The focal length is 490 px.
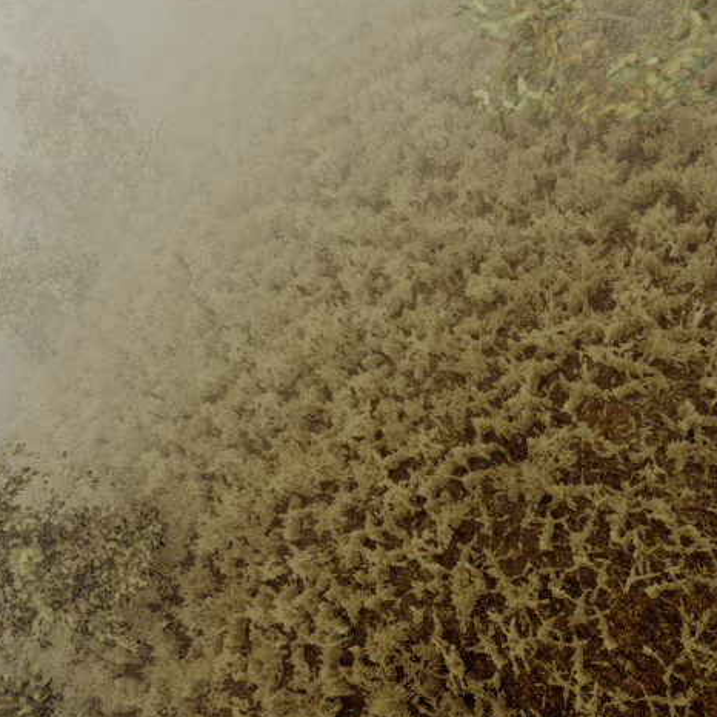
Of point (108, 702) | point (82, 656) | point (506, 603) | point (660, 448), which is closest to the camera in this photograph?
point (506, 603)

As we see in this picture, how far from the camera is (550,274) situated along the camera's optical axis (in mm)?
6688

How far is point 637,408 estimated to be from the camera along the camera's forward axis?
5.58 metres

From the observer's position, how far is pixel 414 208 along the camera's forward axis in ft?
26.8

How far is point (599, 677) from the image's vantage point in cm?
461

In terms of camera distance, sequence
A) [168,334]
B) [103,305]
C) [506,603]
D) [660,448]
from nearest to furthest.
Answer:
[506,603] < [660,448] < [168,334] < [103,305]

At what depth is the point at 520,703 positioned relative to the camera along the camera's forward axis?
4776 millimetres

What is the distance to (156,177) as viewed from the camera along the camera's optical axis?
13.6 meters

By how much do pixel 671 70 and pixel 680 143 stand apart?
2415 millimetres

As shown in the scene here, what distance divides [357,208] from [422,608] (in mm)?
6697

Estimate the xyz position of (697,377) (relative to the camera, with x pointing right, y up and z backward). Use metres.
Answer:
(3.47, -0.23, -5.46)

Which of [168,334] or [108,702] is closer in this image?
[108,702]

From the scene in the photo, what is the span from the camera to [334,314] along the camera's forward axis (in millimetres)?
7694

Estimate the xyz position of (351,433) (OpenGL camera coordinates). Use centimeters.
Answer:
(-11, -102, -656)

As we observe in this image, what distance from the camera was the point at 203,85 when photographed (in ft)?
47.1

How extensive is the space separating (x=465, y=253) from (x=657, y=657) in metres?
4.91

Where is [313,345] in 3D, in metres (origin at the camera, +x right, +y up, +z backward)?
(-0.75, 0.18, -7.83)

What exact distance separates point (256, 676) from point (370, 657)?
62.0 inches

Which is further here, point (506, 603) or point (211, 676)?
point (211, 676)

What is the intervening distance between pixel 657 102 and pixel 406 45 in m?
5.44

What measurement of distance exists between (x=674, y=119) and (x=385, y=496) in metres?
5.56

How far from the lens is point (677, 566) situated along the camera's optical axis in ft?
14.1

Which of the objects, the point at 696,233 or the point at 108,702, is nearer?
the point at 696,233
